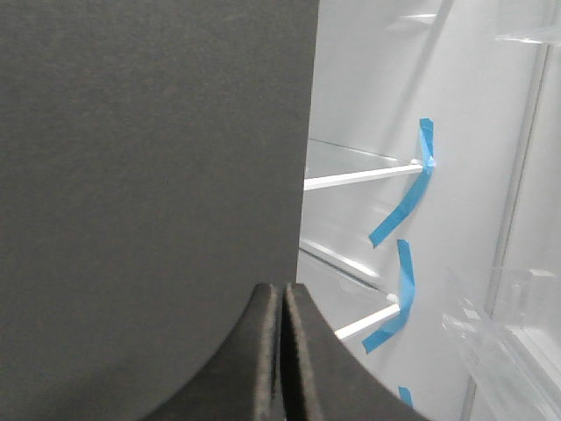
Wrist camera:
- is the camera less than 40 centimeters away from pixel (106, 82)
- yes
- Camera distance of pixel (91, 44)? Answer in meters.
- about 0.208 meters
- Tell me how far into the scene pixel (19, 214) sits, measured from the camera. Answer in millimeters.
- about 209 millimeters
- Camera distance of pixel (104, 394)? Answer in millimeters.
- about 281 millimeters
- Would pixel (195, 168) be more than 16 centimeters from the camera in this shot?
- yes
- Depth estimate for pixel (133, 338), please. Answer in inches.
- about 11.0 inches
